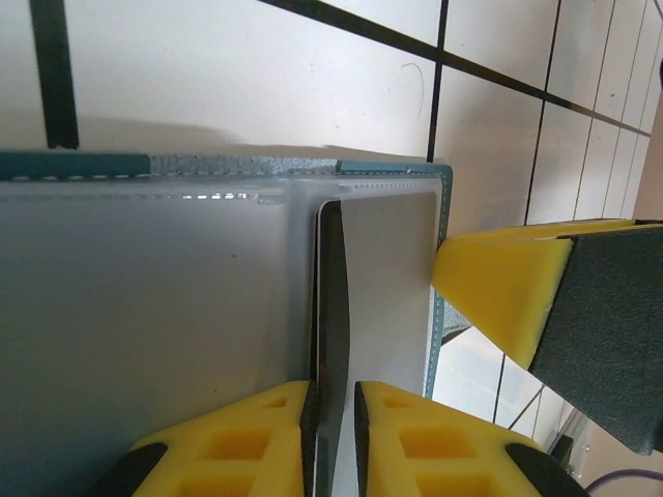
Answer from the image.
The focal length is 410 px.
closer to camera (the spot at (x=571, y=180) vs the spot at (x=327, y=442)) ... The spot at (x=327, y=442).
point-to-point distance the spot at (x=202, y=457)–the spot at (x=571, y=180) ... 26.7 centimeters.
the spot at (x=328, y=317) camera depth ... 9.1 centimeters.
